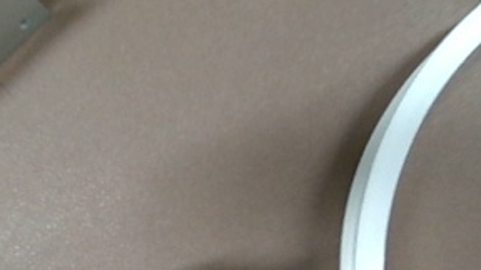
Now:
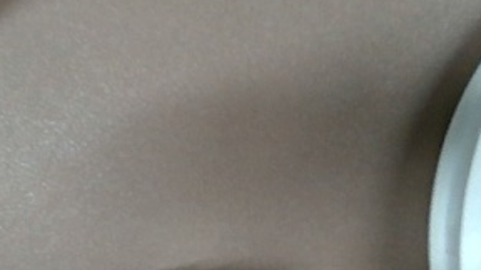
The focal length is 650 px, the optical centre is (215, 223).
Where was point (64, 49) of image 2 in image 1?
[3, 166]
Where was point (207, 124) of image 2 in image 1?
[134, 220]
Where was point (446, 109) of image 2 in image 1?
[344, 186]
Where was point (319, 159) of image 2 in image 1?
[236, 241]
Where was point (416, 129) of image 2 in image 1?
[319, 206]
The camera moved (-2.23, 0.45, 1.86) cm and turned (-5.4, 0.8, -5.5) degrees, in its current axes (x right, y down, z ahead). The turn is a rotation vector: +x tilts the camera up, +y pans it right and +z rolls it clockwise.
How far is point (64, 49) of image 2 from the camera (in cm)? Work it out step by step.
Same point in image 1: (3, 166)
Lens distortion: small
Without the rotation = (3, 166) rotated by (5.4, -0.8, 5.5) degrees = (-1, 82)
Parallax in x = -1 − 64 = -65 px
Pixels from centre = -1 − 215 = -216 px
Depth = (focal length × move right − pixels from centre × move ahead) / parallax = (650 × (-2.23) − (-216) × 1.86) / (-65) = (-1449.5 − (-401.76)) / (-65) = -1047.74 / (-65) = 16.1 cm
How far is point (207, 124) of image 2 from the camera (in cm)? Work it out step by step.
Same point in image 1: (134, 220)
Lens distortion: small
Without the rotation = (134, 220) rotated by (5.4, -0.8, 5.5) degrees = (128, 150)
Parallax in x = 128 − 207 = -79 px
Pixels from centre = 128 − 215 = -87 px
Depth = (focal length × move right − pixels from centre × move ahead) / parallax = (650 × (-2.23) − (-87) × 1.86) / (-79) = (-1449.5 − (-161.82)) / (-79) = -1287.68 / (-79) = 16.3 cm
